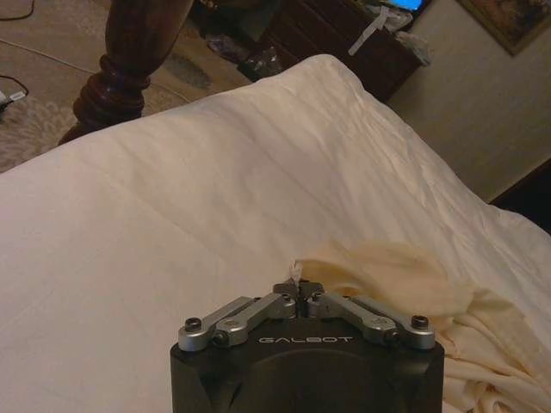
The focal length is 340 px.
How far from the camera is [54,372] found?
0.141m

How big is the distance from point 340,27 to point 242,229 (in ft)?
9.370

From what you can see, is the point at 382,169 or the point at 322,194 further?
the point at 382,169

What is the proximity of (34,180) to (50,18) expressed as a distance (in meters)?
1.815

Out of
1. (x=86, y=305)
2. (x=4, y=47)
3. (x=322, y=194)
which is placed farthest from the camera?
(x=4, y=47)

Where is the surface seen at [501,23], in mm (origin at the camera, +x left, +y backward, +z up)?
(-1887, -2834, 1581)

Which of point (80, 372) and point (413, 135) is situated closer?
point (80, 372)

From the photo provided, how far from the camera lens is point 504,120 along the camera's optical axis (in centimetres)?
315.7

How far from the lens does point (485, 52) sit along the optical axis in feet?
9.673

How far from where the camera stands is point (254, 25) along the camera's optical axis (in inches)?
127.29

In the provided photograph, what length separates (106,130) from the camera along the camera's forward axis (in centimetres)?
28.7

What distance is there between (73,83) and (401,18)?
2415 millimetres

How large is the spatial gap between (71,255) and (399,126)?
1.366 meters

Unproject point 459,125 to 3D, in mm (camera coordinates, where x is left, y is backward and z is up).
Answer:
(-1766, -3273, 835)

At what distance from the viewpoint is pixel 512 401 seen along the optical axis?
326mm

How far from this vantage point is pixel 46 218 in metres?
0.186

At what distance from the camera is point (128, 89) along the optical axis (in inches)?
21.57

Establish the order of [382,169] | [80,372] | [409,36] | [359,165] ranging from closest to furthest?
[80,372]
[359,165]
[382,169]
[409,36]

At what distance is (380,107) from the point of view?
137.7cm

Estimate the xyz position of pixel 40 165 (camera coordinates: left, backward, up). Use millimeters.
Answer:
(153, -218, 29)

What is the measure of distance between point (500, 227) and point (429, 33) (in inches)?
92.45

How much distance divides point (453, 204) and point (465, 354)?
718mm

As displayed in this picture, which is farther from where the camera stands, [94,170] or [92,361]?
[94,170]
